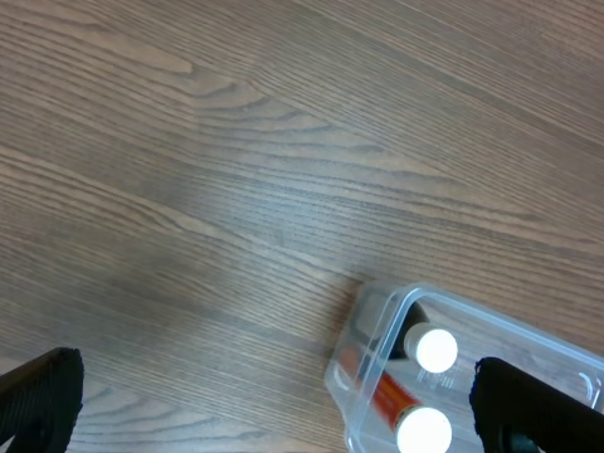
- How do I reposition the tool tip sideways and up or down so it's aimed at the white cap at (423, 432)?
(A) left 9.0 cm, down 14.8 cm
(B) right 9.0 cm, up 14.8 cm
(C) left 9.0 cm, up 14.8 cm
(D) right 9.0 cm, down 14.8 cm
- D
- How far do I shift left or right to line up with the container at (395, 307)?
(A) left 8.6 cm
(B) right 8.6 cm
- B
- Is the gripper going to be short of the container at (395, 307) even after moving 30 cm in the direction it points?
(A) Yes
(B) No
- B
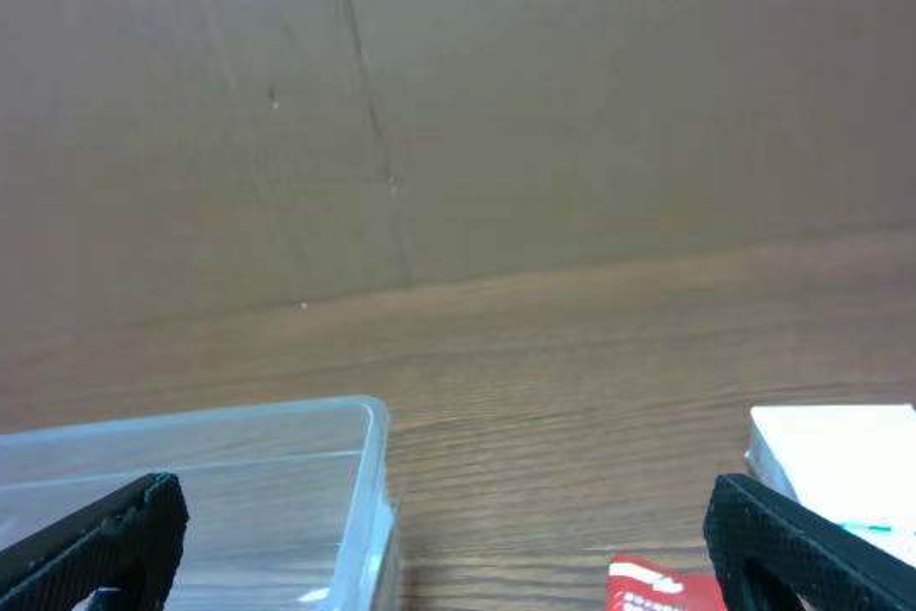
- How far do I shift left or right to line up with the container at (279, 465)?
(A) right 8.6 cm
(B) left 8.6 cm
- B
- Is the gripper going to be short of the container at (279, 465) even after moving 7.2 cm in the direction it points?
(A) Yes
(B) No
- A
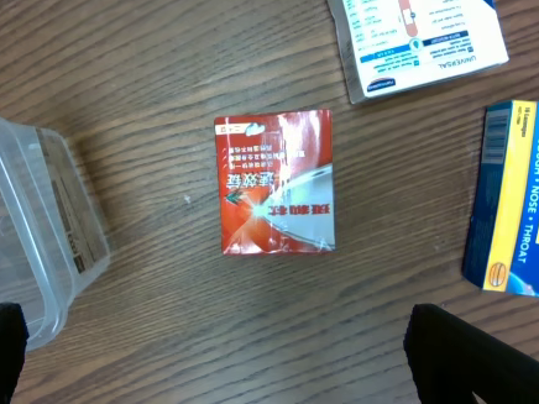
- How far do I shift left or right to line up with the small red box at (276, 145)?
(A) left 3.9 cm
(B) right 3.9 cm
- B
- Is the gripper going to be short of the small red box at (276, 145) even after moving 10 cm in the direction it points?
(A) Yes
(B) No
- A
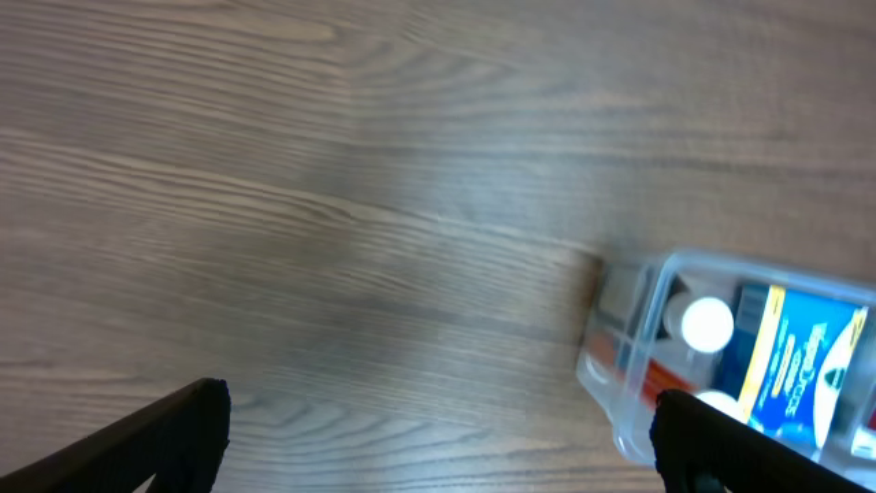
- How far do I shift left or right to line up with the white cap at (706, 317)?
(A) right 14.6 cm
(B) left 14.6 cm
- A
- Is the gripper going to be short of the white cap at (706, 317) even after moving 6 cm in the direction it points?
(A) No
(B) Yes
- B
